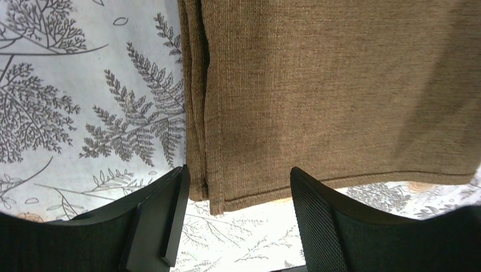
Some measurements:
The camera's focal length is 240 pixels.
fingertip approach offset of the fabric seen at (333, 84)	0.043 m
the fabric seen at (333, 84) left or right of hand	right
